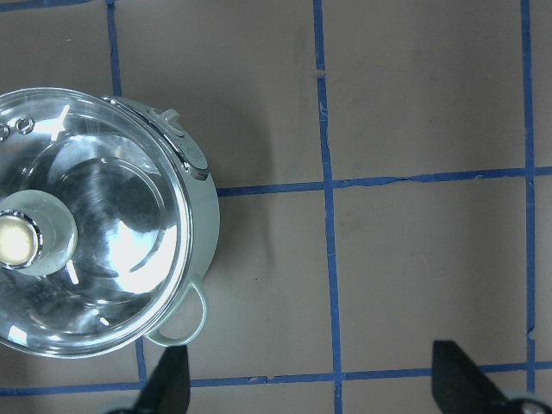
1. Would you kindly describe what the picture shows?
A view from above shows a rounded, pale container with a shiny transparent lid on a brownish surface divided by lines, with two dark gripper fingers at the bottom edge.
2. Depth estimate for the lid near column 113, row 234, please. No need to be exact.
425 millimeters.
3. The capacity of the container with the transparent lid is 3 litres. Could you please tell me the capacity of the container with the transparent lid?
3 litres
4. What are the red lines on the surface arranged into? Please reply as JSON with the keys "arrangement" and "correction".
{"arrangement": "a grid", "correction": "The lines are blue, not red."}
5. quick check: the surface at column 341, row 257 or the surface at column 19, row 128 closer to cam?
The surface at column 19, row 128.
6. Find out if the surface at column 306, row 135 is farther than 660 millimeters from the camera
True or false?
False.
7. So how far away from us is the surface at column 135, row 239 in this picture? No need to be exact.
424 millimeters.
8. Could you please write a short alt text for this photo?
A round container with a clear lid sits on a surface marked with a grid of blue lines.
